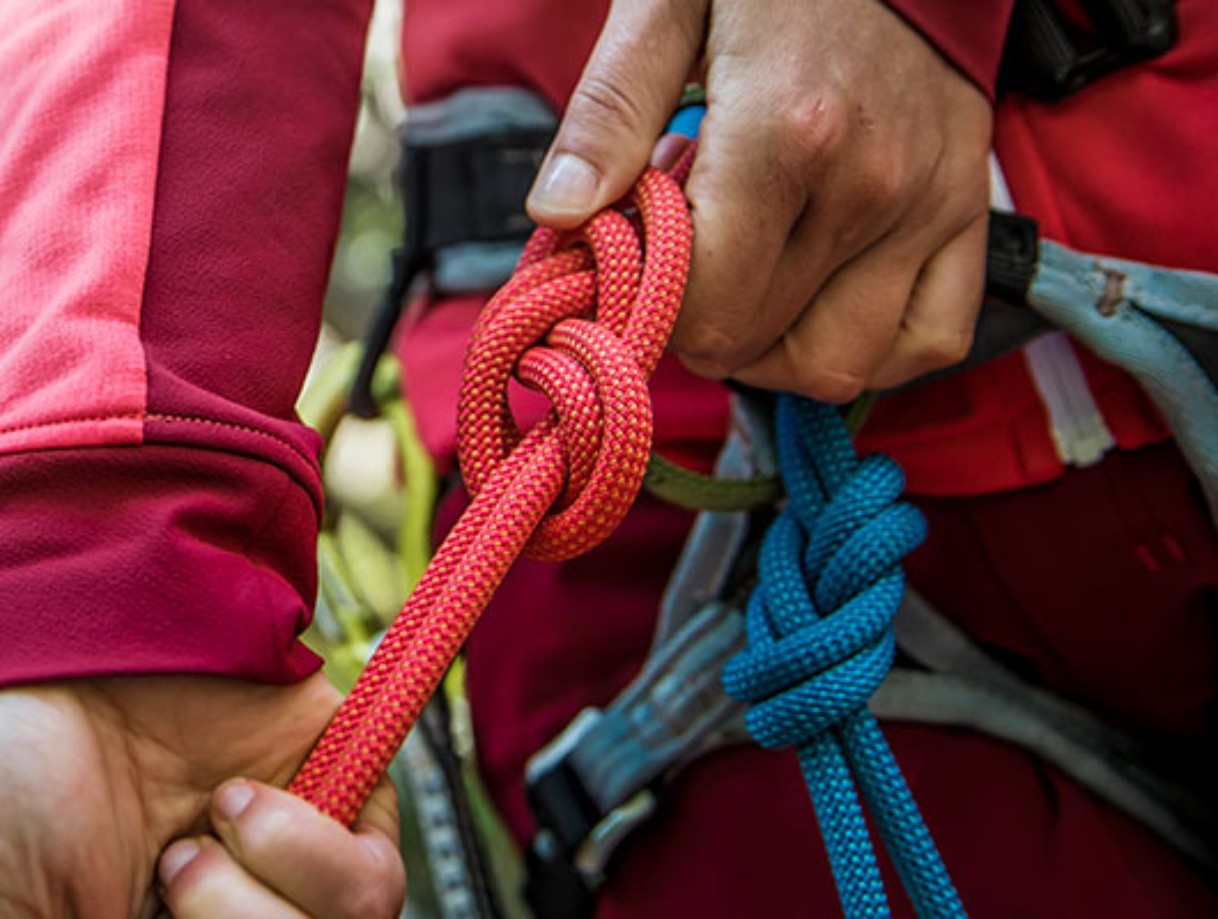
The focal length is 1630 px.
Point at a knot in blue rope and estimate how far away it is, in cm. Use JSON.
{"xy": [826, 612], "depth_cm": 50.9}
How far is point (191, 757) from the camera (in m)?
0.429
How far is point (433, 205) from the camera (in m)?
0.631
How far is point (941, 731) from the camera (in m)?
0.574
